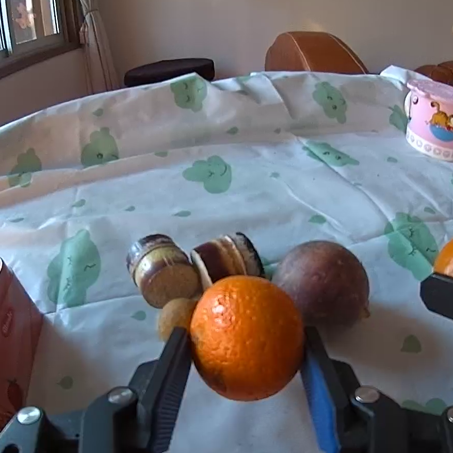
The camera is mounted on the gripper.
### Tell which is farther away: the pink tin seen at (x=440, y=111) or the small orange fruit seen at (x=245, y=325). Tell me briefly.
The pink tin.

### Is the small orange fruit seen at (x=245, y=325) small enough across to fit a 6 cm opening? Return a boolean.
True

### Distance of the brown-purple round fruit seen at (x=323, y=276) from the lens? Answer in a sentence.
I'd say 13.3 cm.

